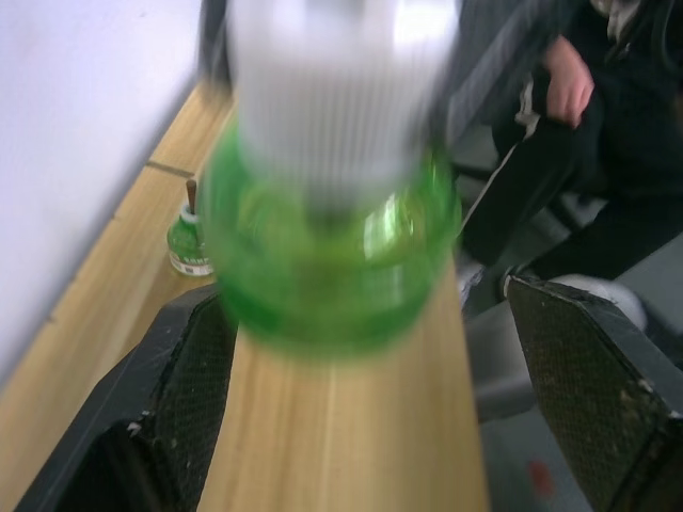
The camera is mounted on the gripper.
Looking through the camera, point 404,382 is about 29.8 cm away.
Along the optical axis, point 148,190 is offset behind point 401,493 by 12.2 cm.
The picture puts point 204,328 at a depth of 7.6 cm.
Taking depth into account, point 402,453 and point 148,190 are 29.9 cm apart.
